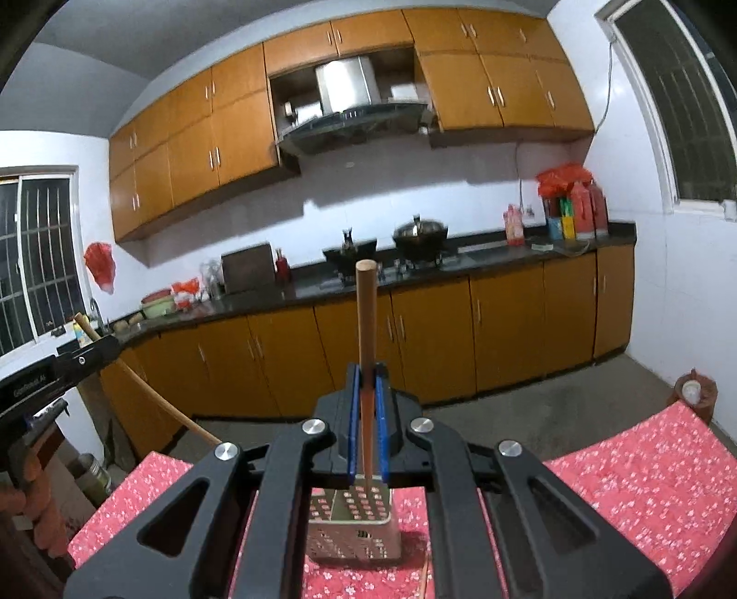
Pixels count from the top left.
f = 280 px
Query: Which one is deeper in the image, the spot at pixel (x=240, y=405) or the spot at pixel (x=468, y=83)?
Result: The spot at pixel (x=240, y=405).
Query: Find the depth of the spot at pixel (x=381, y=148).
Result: Approx. 1.70m.
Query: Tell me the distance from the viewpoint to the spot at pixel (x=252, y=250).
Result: Approx. 1.90m.
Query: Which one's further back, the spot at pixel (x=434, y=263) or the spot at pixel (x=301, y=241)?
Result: The spot at pixel (x=301, y=241).
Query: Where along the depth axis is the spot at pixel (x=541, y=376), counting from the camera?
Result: Approx. 1.41m.
